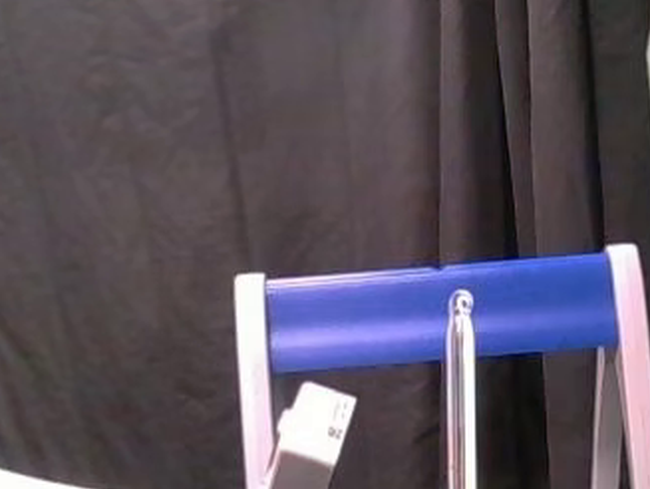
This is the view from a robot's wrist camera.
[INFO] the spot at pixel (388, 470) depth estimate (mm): 1177
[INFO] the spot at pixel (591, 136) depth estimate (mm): 882
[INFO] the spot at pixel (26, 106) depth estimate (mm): 1427
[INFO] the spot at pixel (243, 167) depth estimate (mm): 1313
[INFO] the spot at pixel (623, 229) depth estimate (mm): 871
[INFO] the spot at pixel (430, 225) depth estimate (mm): 1166
